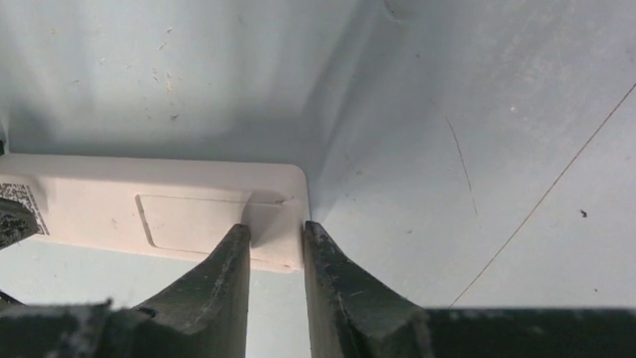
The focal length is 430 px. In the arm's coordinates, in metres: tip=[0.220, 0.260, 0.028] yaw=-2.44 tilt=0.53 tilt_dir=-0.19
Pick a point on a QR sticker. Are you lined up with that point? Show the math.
QR sticker: pixel (14, 192)
Going straight down, the gripper lands at: (277, 230)
Gap right in the picture ≈ -0.116 m
Gap up in the picture ≈ -0.003 m
Picture right, in the arm's axes = (cos(yaw), sin(yaw)) = (cos(-2.44), sin(-2.44)) = (-0.764, -0.645)
Picture up, in the arm's axes = (-sin(yaw), cos(yaw)) = (0.645, -0.764)
Move = gap right * picture right + gap up * picture up = -0.116 * (-0.764, -0.645) + (-0.003) * (0.645, -0.764) = (0.087, 0.077) m
Target = tip + move = (0.220, 0.260) + (0.087, 0.077) = (0.307, 0.337) m
Distance to move = sqrt(0.087^2 + 0.077^2) = 0.116 m
Lined up (within 0.02 m)? 0.116 >= 0.02, so no
